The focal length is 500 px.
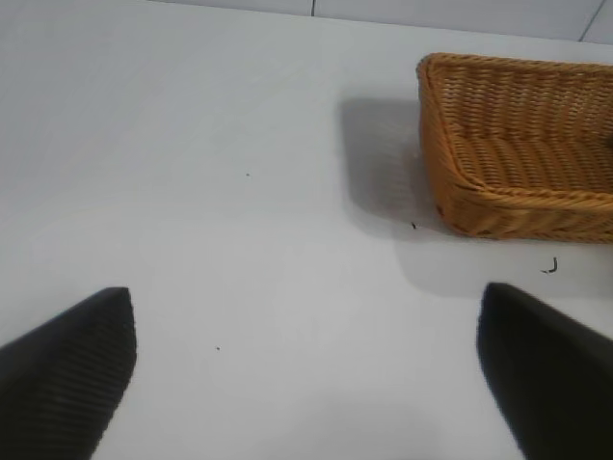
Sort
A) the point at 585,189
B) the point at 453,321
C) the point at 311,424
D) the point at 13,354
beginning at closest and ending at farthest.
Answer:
1. the point at 13,354
2. the point at 311,424
3. the point at 453,321
4. the point at 585,189

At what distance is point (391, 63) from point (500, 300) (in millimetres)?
568

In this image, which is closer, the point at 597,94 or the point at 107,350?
the point at 107,350

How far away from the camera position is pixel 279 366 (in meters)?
0.380

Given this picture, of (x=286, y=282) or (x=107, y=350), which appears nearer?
(x=107, y=350)

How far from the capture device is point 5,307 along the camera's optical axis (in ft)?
1.268

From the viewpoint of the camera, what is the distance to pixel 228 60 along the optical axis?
0.599 metres

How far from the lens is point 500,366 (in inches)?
4.48

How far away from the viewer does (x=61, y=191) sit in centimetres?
45.7

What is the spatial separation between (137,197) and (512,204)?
32.3 centimetres

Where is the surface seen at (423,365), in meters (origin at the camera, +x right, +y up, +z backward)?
(0.092, -0.105, -0.392)

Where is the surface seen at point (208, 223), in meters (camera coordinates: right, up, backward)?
(-0.089, 0.006, -0.452)

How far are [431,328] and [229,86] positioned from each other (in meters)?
0.349

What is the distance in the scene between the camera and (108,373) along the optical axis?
11.1cm

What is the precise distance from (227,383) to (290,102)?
0.325 m

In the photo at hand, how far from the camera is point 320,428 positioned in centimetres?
35.7

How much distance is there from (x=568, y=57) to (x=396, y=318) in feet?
1.624

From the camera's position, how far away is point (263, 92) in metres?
0.570

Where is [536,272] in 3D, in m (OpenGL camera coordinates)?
(0.209, -0.039, -0.455)

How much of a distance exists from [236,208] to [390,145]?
0.188 meters

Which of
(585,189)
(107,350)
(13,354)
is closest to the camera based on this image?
(13,354)

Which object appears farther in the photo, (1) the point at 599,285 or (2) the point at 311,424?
(1) the point at 599,285

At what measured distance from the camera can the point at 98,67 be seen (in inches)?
22.25
